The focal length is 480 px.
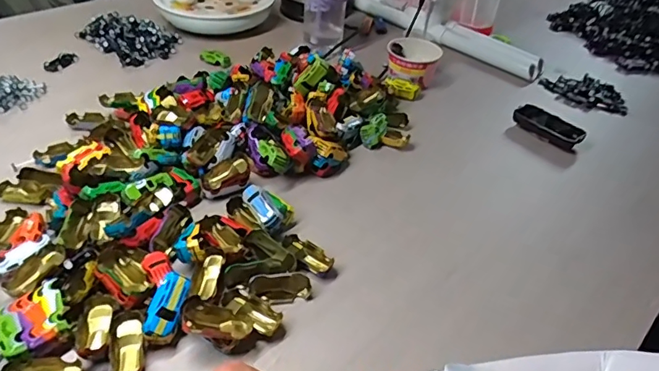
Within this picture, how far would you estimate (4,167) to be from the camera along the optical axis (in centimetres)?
64.4

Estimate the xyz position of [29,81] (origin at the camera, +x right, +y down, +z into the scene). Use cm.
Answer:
(-50.2, -17.3, 80.4)

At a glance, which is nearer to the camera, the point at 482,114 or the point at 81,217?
the point at 81,217

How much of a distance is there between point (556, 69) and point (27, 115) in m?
0.885

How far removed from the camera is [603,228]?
2.066ft

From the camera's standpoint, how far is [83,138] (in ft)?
2.248

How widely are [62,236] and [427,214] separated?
45.1 cm

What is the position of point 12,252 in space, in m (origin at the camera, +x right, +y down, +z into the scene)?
(-0.334, 0.071, 0.506)

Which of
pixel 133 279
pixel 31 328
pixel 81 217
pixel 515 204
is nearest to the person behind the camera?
pixel 31 328

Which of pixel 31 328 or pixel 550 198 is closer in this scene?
pixel 31 328

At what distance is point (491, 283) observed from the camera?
22.15 inches

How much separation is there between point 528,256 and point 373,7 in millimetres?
732

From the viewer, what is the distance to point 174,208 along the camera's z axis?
573mm

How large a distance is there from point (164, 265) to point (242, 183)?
0.171 meters

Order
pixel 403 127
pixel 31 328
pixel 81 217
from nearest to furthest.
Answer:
1. pixel 31 328
2. pixel 81 217
3. pixel 403 127

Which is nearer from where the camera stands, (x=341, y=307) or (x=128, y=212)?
(x=341, y=307)

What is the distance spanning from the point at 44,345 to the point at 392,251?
0.379 metres

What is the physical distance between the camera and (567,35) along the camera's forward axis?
937 mm

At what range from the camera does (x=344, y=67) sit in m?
0.836

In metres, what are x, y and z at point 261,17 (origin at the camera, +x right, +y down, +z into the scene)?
(-0.149, -0.368, 1.051)

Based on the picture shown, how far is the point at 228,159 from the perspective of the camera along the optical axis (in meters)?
0.645

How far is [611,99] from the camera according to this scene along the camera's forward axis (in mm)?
801

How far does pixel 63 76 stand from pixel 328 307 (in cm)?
65.7
